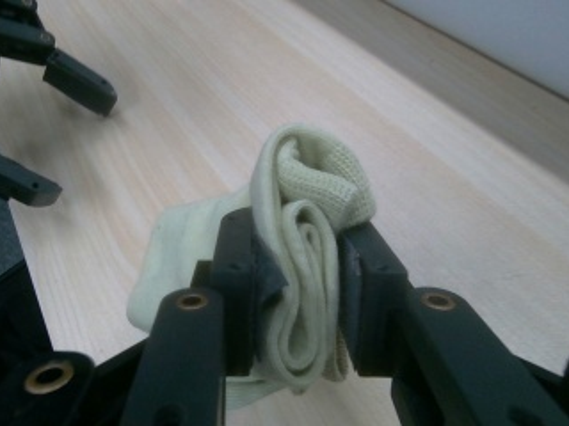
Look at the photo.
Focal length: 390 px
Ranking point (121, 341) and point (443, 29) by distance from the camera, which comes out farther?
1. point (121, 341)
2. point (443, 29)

2. point (443, 29)

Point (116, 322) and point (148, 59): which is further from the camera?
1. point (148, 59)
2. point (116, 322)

1. point (148, 59)

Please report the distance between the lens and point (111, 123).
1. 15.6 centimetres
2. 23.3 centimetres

2. 23.3 centimetres

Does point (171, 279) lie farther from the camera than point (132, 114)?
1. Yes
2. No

2. No

